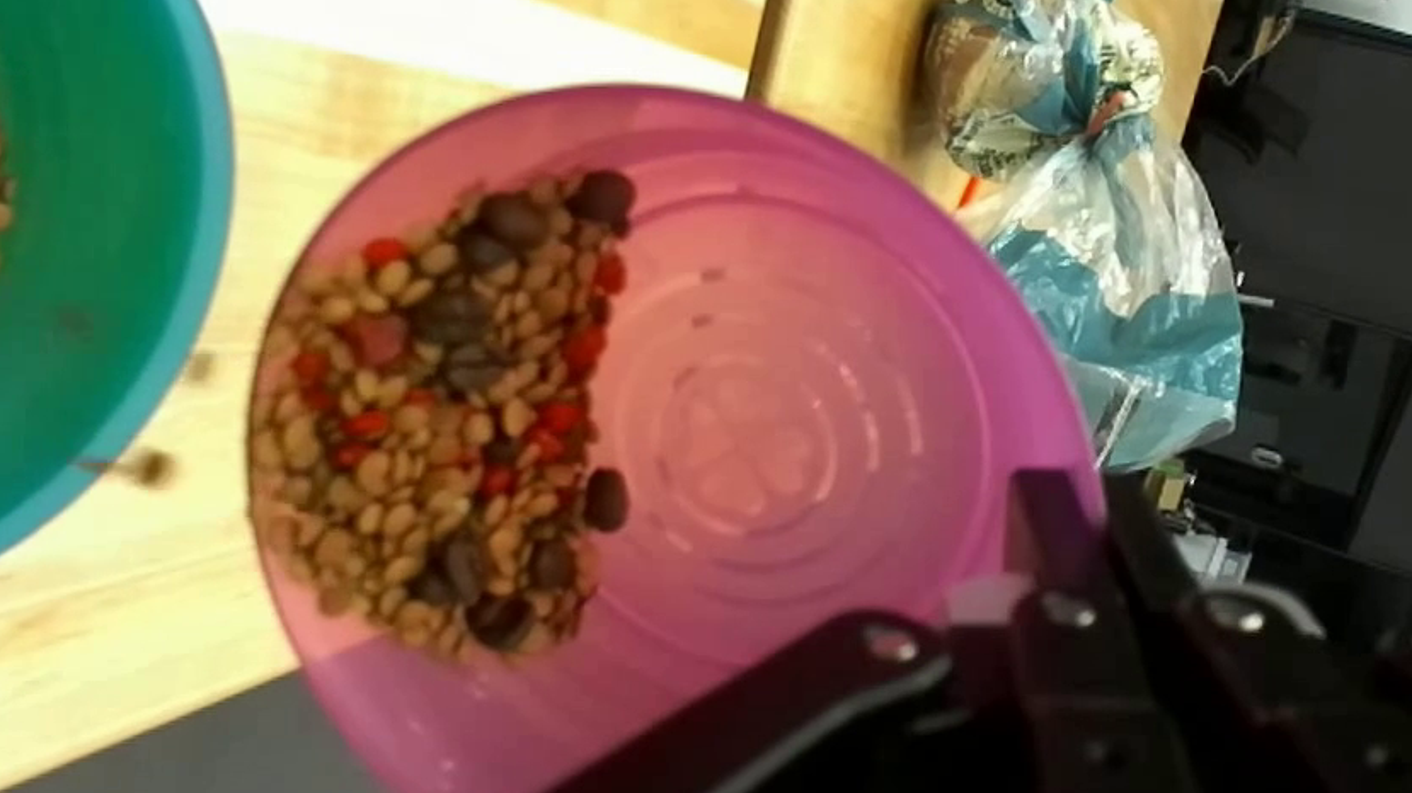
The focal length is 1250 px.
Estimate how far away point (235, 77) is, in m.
0.274
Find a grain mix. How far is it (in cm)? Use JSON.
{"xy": [436, 496], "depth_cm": 17.6}
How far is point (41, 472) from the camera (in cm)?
20.6
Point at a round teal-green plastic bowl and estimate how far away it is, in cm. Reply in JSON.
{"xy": [87, 36], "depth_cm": 20.1}
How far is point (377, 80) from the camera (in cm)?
31.4
